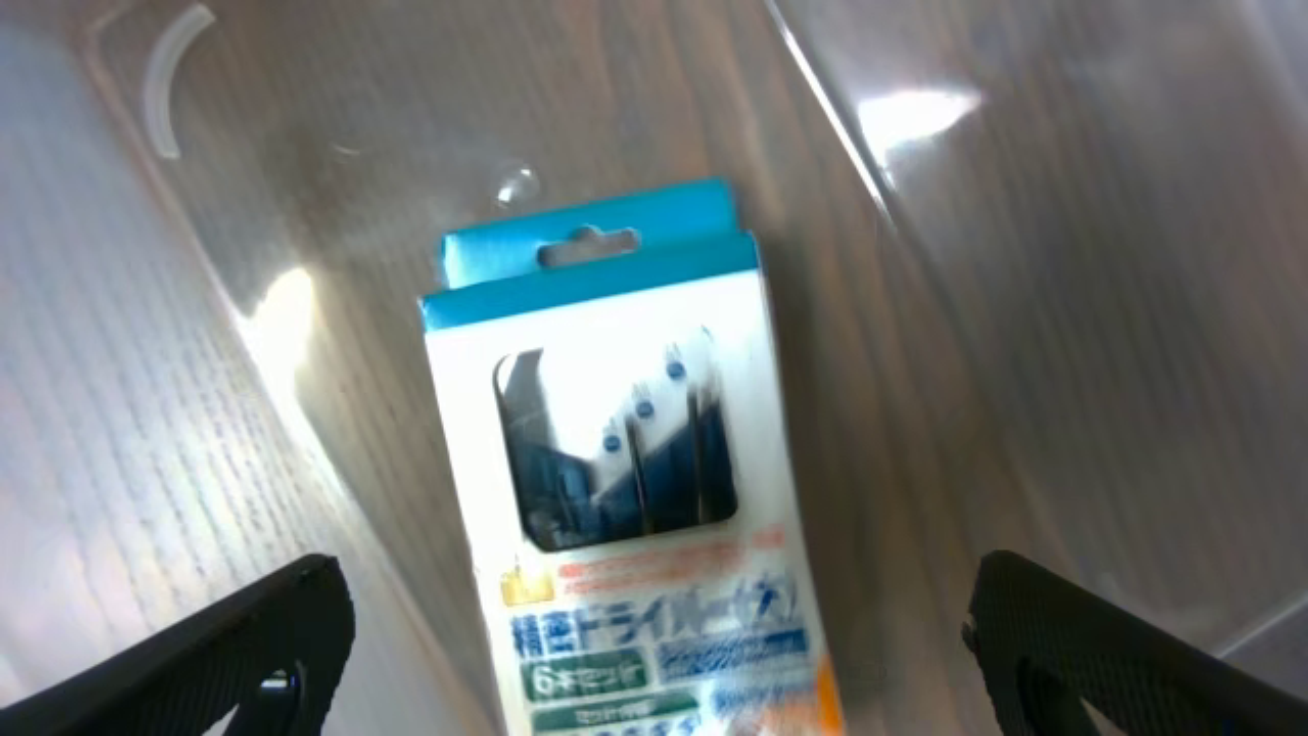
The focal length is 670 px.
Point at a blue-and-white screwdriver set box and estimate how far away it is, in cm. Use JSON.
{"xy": [601, 354], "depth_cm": 14.6}
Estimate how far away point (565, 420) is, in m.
0.145
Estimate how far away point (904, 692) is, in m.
0.181
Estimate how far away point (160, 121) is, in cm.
16.8
